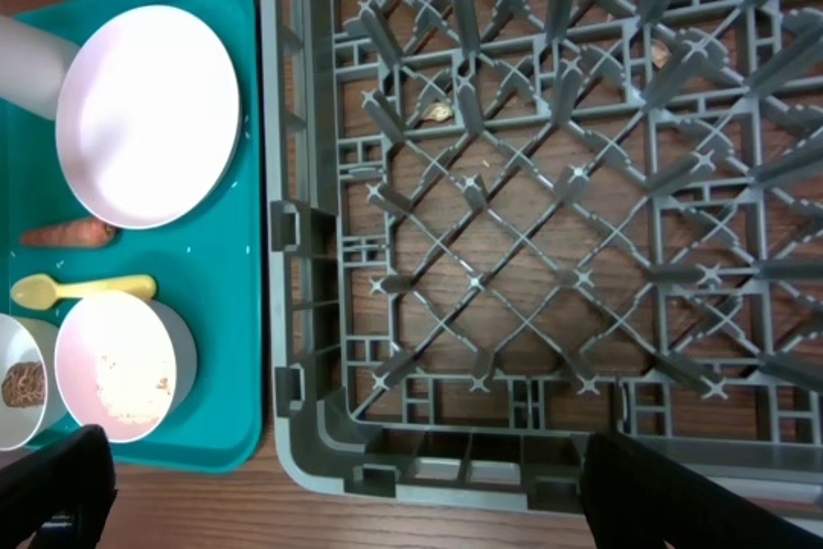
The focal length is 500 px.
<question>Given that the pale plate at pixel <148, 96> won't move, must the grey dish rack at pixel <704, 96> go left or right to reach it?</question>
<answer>left</answer>
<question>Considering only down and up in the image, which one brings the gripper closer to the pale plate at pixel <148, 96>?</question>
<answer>up</answer>
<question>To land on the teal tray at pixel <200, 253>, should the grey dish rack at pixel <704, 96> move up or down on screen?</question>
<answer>down</answer>
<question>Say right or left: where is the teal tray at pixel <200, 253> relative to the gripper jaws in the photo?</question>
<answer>left</answer>
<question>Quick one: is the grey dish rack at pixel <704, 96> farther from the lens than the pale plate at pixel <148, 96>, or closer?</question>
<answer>closer</answer>
